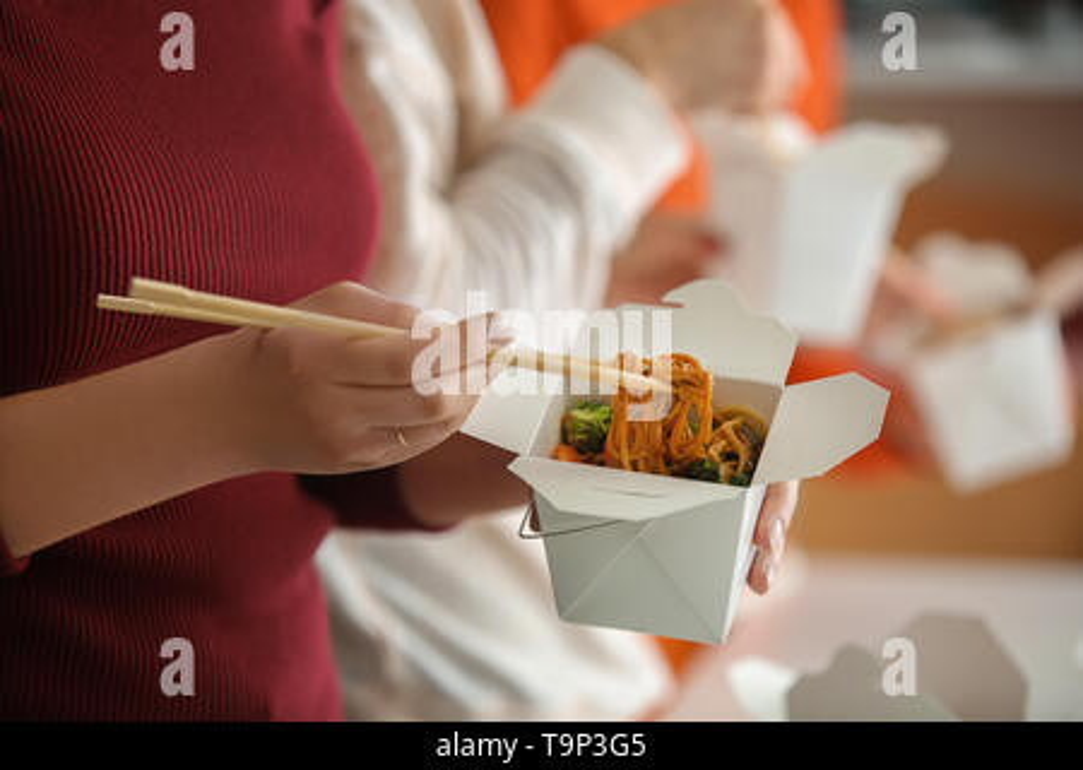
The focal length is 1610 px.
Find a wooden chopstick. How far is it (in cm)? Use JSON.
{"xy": [335, 326], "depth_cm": 61.6}
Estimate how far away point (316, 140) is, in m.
0.827
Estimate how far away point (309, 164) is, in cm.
81.8
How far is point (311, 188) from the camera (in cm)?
81.2
